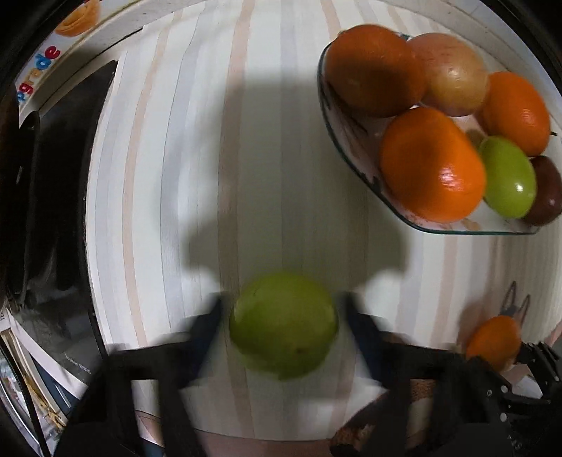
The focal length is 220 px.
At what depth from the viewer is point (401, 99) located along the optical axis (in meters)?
0.074

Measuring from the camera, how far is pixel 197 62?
125mm

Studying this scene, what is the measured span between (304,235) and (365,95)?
3.41 inches

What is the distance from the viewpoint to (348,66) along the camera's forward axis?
7.2cm

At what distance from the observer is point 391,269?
0.425ft

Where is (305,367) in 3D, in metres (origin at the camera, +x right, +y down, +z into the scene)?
(0.009, 0.054, 0.078)

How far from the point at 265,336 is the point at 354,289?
76 mm

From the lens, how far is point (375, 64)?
6.6cm

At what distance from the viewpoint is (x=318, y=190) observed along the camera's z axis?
12.9 centimetres

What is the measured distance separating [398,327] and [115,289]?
0.749 ft

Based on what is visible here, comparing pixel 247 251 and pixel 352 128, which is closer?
pixel 352 128

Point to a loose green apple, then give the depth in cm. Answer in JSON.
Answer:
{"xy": [282, 325], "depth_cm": 7.7}

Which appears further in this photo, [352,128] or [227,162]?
[227,162]

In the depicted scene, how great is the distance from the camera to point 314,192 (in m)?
0.129

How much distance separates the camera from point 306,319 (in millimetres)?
80

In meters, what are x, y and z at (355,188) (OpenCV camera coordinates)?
(0.046, -0.031, 0.128)

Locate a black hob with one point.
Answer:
(45, 211)

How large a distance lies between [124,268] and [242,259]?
103mm

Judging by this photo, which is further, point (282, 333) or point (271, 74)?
point (271, 74)
